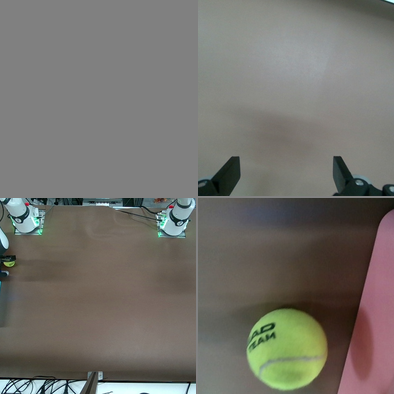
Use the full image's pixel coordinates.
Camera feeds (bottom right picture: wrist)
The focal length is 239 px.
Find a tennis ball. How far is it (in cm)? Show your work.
Location: (287, 348)
Endpoints: (258, 378), (316, 320)
Apparent size = sqrt((316 - 258)^2 + (378 - 320)^2) = 82 px
True size ≈ 6.3 cm
Depth = focal length * true size / apparent size = 239 * 6.3 / 82 = 18.4 cm
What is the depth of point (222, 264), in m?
0.168
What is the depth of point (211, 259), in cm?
16.5
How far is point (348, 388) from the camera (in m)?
0.255
